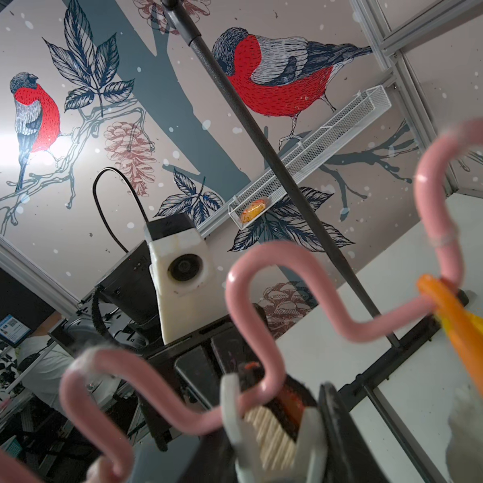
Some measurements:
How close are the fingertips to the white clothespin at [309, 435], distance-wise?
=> I estimate 23 millimeters.
